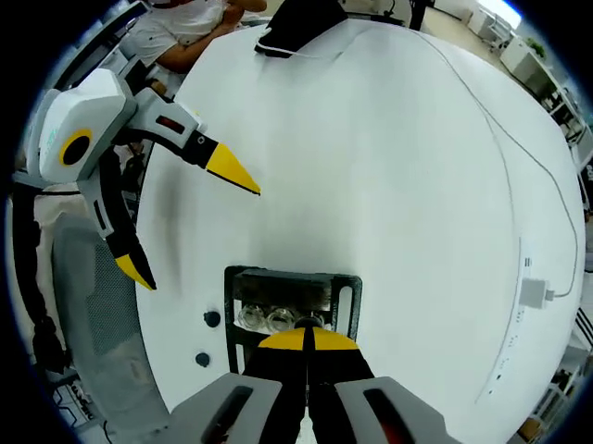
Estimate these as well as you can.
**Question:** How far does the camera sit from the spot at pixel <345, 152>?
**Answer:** It's roughly 0.188 meters from the lens.

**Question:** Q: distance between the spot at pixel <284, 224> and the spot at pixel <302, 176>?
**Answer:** 0.052 meters

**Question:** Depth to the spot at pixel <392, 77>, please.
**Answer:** Looks like 0.187 meters.

